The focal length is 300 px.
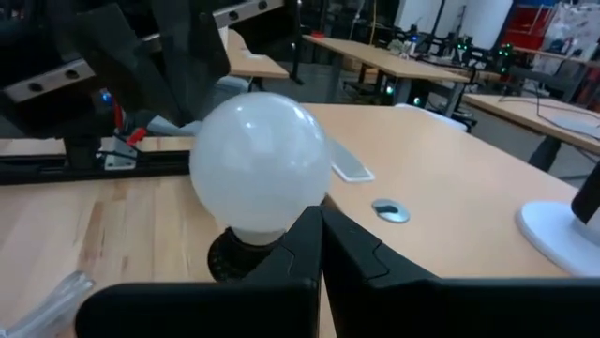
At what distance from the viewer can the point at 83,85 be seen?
186mm

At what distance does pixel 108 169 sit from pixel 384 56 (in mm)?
2812

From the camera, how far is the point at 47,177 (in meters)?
0.516

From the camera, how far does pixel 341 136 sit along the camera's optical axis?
0.903 m

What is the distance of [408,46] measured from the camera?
3.102 meters

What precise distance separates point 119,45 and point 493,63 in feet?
11.568

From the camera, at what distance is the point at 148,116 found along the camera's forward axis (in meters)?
0.782

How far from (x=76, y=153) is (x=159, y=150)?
169mm

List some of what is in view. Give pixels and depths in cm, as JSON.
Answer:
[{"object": "bulb", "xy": [261, 164], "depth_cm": 11.0}]

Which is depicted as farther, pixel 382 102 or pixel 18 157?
pixel 382 102

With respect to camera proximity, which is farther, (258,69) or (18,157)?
(258,69)

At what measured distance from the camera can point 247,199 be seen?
0.113 meters

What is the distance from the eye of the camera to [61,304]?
0.311m

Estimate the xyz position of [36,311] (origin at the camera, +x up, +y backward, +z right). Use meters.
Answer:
(-0.145, -0.302, -0.263)

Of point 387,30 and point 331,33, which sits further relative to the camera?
point 331,33

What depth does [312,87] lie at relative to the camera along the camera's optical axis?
12.606 ft

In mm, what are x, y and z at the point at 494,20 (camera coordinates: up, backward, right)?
(2357, -4871, 3167)

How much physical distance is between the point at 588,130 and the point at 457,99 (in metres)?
1.840
